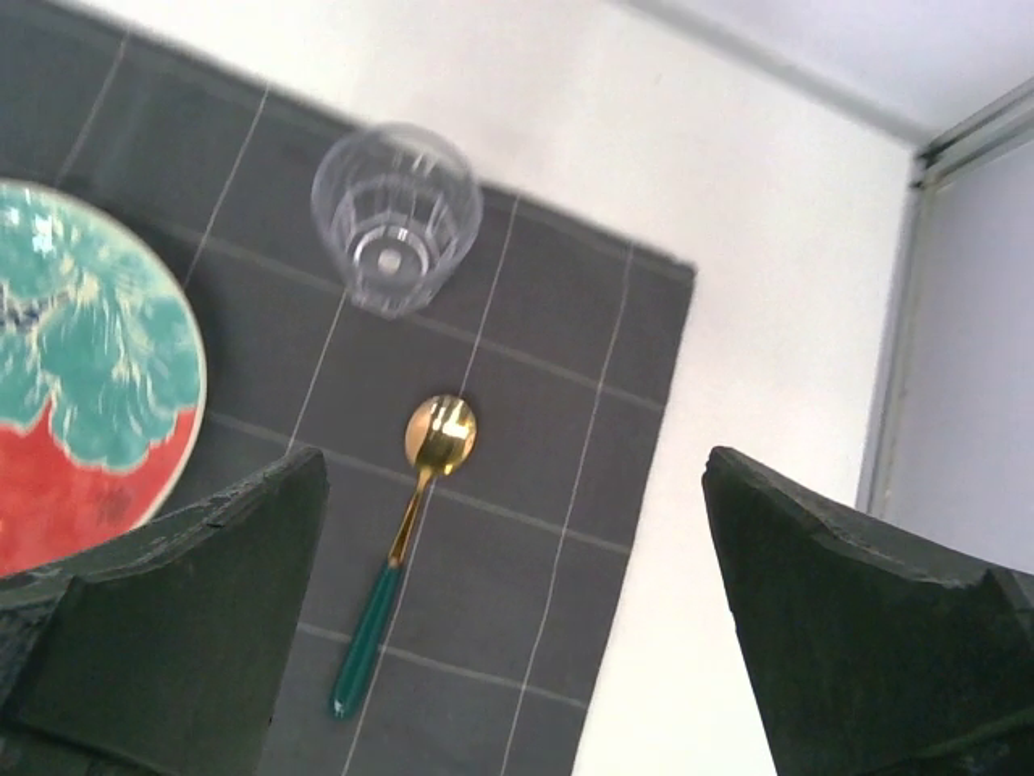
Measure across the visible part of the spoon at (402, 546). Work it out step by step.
True size: about 18.8 cm
Endpoints: (346, 716), (453, 396)
Size in pixels = sqrt((453 - 346)^2 + (716 - 396)^2) = 337 px
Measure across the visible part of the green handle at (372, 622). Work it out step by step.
True size: about 8.5 cm
Endpoints: (341, 718), (391, 566)
Size in pixels = sqrt((391 - 341)^2 + (718 - 566)^2) = 160 px
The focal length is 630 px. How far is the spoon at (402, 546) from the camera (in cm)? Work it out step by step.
Depth = focal length * true size / size in pixels = 630 * 18.8 / 337 = 35.1 cm
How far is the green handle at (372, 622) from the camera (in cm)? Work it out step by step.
Depth = focal length * true size / size in pixels = 630 * 8.5 / 160 = 33.5 cm
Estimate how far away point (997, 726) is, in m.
0.062
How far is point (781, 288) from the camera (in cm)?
47.3
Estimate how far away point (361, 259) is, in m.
0.395
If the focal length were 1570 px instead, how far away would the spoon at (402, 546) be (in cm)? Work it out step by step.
Depth = focal length * true size / size in pixels = 1570 * 18.8 / 337 = 87.6 cm
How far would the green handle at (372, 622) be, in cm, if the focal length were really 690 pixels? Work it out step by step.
Depth = focal length * true size / size in pixels = 690 * 8.5 / 160 = 36.7 cm
